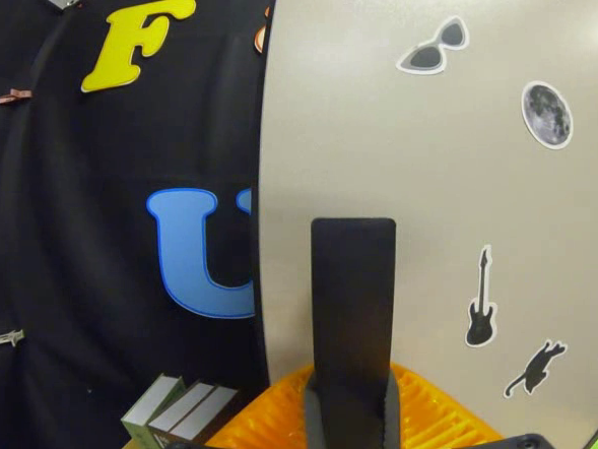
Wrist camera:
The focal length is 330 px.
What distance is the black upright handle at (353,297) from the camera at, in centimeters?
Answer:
~11.0 cm
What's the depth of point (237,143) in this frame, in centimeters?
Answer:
~62.9 cm
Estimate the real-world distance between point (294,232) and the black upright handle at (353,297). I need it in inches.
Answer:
~1.7 in
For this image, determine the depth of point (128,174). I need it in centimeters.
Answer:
~62.3 cm
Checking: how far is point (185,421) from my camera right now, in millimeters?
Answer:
~354 mm
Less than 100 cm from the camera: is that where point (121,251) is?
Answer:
Yep
